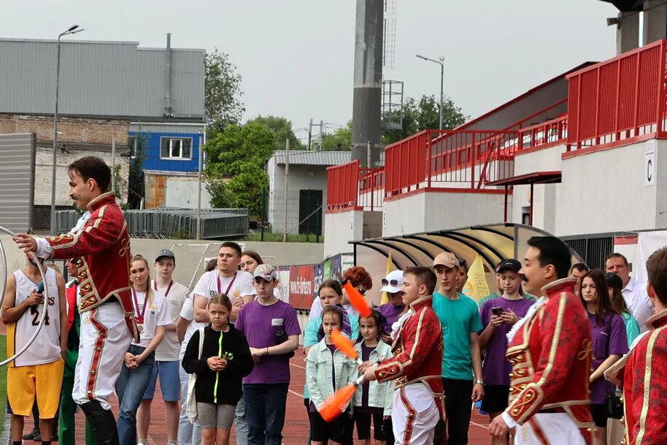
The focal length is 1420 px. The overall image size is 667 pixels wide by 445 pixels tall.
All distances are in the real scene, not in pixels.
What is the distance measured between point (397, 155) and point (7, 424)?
2163 centimetres

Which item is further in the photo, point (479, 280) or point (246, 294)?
point (479, 280)

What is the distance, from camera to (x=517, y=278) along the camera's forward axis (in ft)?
43.4

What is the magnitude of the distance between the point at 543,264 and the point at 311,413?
5.31 m

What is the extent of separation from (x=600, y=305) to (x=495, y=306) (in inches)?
47.8

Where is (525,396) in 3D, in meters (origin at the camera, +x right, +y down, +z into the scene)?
(1.04, 0.94, 7.73)

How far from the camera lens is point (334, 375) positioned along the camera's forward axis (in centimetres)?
1304

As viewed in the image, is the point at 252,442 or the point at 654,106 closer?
the point at 252,442

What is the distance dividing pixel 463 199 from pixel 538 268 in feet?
82.1

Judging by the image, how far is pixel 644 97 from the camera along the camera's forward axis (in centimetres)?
2241

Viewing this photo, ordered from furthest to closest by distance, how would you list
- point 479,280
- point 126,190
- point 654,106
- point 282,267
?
point 126,190 → point 282,267 → point 654,106 → point 479,280

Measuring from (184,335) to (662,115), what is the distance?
32.2 feet

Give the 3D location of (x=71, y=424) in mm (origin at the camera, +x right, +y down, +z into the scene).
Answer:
(-2184, 1676, 11683)

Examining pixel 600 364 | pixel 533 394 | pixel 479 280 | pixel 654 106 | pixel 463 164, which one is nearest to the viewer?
pixel 533 394

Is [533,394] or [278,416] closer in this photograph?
[533,394]

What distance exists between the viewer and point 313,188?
78734 mm

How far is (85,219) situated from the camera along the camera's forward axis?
27.4 ft

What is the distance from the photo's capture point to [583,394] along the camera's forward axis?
801 cm

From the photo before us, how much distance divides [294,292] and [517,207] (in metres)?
10.7

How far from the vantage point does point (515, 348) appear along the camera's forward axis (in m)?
8.10

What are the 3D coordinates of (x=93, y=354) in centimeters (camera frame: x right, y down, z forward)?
(-147, 81, 862)

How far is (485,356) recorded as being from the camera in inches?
536

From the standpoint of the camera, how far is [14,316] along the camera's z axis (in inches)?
470
